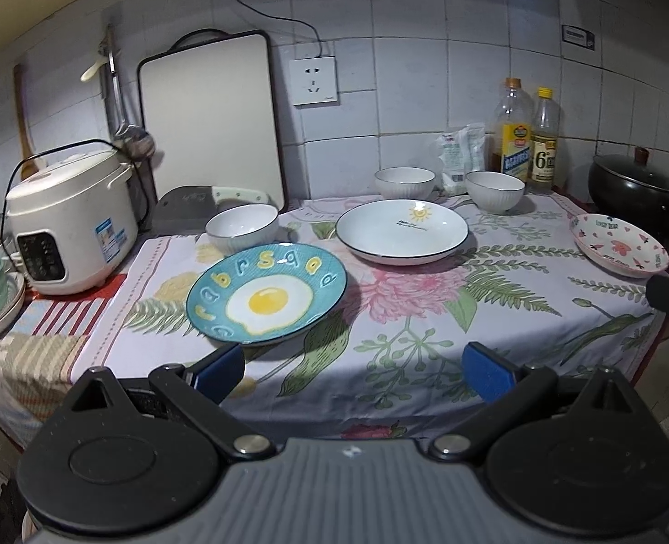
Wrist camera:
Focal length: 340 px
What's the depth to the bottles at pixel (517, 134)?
about 23.3 in
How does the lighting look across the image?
Fairly dim, darker at the edges
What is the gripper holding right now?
Nothing
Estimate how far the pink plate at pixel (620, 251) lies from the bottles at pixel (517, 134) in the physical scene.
about 12.5 in
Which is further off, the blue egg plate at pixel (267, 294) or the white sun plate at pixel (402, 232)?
the white sun plate
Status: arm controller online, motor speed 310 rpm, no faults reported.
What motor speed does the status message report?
The reported motor speed is 310 rpm.
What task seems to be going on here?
Possibly arranging or picking up dishes
